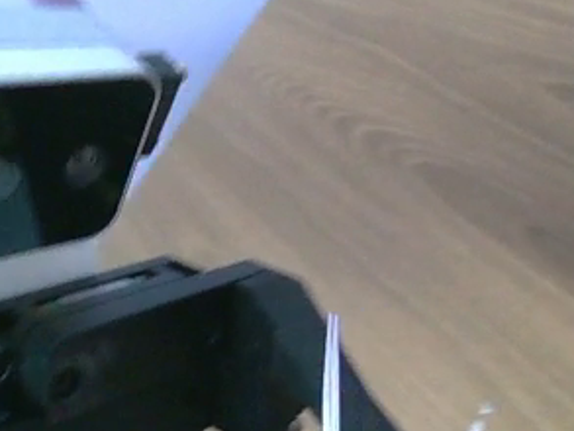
[request] Given the surface at (28, 75) and the surface at (392, 159), return the one closer to the camera. Answer in a sentence.
[reply] In the comparison between the surface at (28, 75) and the surface at (392, 159), the closer to the camera is the surface at (28, 75).
[request] Does the gap between the lens and the surface at (214, 14) exceed 92 cm? True or false?
[reply] false
[request] What's the distance from my viewpoint to the surface at (381, 255), in centimetres? Answer in a sentence.
[reply] Looking through the camera, the surface at (381, 255) is about 43.8 cm away.
